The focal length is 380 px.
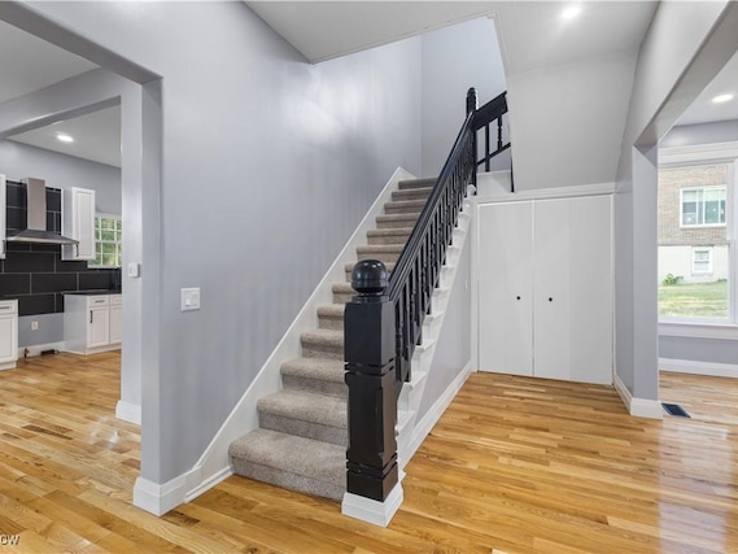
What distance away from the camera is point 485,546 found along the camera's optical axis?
1.65 metres

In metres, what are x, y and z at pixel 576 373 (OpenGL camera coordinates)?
(2.13, -0.99, -3.99)

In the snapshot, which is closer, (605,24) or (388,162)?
(605,24)

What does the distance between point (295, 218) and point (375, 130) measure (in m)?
1.97

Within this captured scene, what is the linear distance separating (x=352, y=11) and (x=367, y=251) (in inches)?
77.7

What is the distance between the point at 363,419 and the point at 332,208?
2.11m

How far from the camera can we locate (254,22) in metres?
2.47

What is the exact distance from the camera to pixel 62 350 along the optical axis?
5.64 metres

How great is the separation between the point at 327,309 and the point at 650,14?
2.92 meters

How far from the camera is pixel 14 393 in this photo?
3698mm

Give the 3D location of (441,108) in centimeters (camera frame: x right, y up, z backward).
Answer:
(108, 253, -578)

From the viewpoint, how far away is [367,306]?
1.82m

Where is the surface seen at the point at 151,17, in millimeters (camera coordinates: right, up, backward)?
(-1035, 1230, -1799)

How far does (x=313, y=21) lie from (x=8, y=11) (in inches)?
65.5

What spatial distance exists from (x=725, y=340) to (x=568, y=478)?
11.0ft

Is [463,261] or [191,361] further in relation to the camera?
[463,261]

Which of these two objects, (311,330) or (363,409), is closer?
(363,409)

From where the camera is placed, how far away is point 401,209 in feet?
14.5

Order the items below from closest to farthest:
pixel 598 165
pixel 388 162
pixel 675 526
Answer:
1. pixel 675 526
2. pixel 598 165
3. pixel 388 162

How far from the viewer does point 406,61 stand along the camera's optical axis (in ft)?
17.3

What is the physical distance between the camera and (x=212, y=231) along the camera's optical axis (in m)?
2.15

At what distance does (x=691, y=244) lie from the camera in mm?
4393

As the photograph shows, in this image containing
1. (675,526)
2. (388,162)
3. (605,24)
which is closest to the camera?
(675,526)
